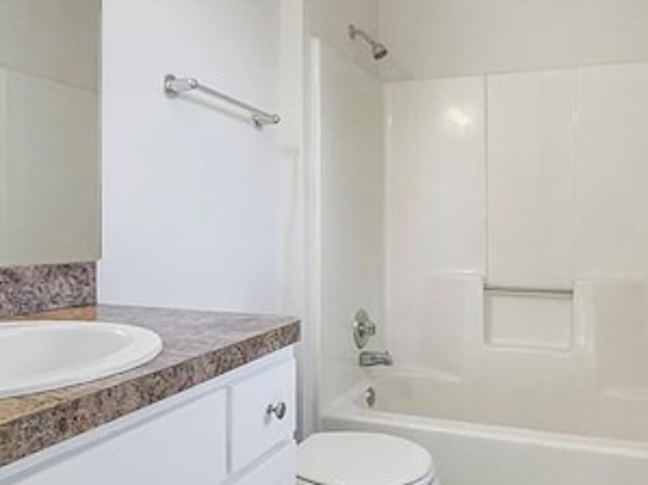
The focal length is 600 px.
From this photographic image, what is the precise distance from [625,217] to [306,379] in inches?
60.6

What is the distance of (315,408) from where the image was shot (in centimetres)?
220

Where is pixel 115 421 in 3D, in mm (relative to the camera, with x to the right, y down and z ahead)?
(-234, 205, 691)

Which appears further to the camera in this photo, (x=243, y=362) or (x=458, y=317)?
(x=458, y=317)

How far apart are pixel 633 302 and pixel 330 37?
66.7 inches

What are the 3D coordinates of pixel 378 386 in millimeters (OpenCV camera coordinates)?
(255, 660, 2686)

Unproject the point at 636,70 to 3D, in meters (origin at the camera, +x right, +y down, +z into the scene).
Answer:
(1.34, -0.73, 2.50)

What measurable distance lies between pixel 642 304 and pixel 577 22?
128 cm

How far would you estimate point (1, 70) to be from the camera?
1.19 meters

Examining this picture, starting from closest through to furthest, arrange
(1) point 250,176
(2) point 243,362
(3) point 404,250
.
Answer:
(2) point 243,362 < (1) point 250,176 < (3) point 404,250

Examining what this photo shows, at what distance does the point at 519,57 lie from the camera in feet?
9.05

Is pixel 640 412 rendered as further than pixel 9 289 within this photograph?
Yes

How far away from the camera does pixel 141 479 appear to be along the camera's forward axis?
74 cm

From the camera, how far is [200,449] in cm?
85

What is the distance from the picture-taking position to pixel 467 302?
275 centimetres

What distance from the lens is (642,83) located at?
249 cm

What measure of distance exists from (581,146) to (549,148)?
0.45ft

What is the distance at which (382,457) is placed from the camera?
1603mm

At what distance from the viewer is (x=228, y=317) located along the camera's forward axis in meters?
1.16

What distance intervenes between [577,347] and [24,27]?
91.2 inches

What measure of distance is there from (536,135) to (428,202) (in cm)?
58

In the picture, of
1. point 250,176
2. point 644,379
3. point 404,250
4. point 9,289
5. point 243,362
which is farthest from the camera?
point 404,250

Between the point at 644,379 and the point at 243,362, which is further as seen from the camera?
the point at 644,379
